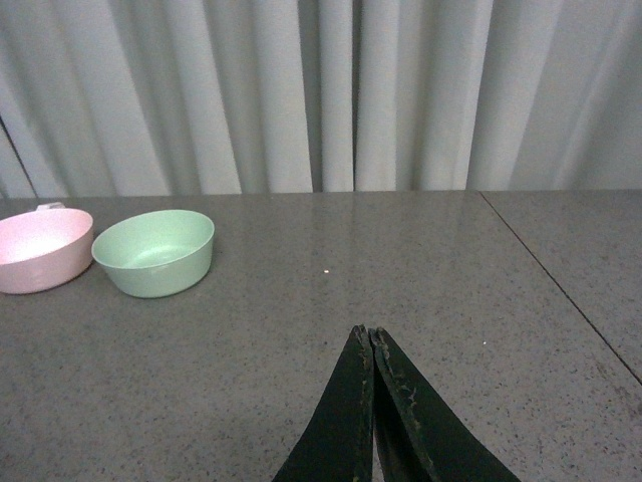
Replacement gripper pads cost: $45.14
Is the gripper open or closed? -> The gripper is closed, with its two dark fingers together.
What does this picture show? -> A dark gripper points out over a speckled grey-brown surface with a pink bowl and a pale green bowl on the left and a light curtain behind.
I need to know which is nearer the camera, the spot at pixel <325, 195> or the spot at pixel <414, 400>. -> the spot at pixel <414, 400>
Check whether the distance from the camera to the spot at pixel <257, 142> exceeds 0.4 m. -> yes
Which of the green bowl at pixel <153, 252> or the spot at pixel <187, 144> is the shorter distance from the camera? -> the green bowl at pixel <153, 252>
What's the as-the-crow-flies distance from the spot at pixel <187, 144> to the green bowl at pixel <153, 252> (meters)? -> 0.213 m
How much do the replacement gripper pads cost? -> $45.14
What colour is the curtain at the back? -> Whitish grey
